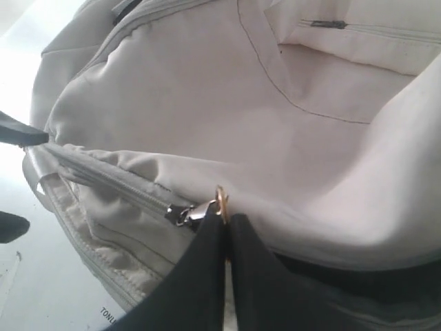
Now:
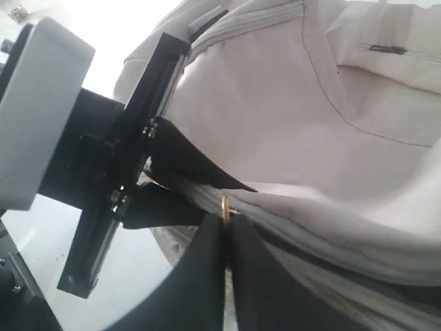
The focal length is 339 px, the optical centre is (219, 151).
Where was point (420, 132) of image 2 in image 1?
[362, 108]
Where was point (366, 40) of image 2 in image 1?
[307, 15]
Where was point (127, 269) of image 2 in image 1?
[74, 276]
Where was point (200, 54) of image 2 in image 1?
[124, 38]
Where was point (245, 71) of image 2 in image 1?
[178, 55]
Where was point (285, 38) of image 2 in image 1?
[221, 17]
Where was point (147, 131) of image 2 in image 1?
moved
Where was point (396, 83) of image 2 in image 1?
[338, 59]
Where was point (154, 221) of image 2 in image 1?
moved
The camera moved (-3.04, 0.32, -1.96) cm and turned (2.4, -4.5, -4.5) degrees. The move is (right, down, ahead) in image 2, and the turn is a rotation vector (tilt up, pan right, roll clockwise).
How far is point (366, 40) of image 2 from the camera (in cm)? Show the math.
Match in image 1: (307, 15)
Lens distortion: small
Without the rotation = (307, 15) rotated by (-2.4, 4.5, 4.5) degrees = (344, 36)
Parallax in x = 344 - 366 = -22 px
Pixels from centre = 344 - 219 = 125 px
Depth = (focal length * move right - pixels from centre * move ahead) / parallax = (339 * (-3.04) - 125 * (-1.96)) / (-22) = (-1030.56 - (-245)) / (-22) = -785.56 / (-22) = 35.7 cm
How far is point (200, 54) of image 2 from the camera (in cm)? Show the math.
Match in image 1: (124, 38)
Lens distortion: small
Without the rotation = (124, 38) rotated by (-2.4, 4.5, 4.5) degrees = (161, 50)
Parallax in x = 161 - 200 = -39 px
Pixels from centre = 161 - 219 = -58 px
Depth = (focal length * move right - pixels from centre * move ahead) / parallax = (339 * (-3.04) - (-58) * (-1.96)) / (-39) = (-1030.56 - 113.68) / (-39) = -1144.24 / (-39) = 29.3 cm
